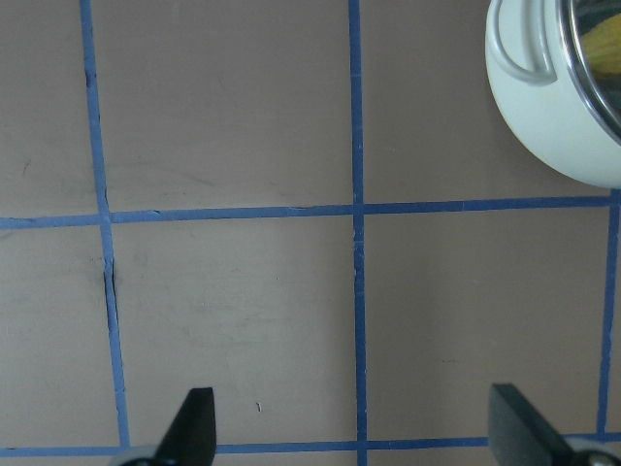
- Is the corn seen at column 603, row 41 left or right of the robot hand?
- right
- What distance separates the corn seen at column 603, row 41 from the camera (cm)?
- 31.6 cm
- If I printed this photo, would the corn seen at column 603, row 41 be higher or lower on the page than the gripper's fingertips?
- higher
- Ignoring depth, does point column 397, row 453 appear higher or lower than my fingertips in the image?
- lower
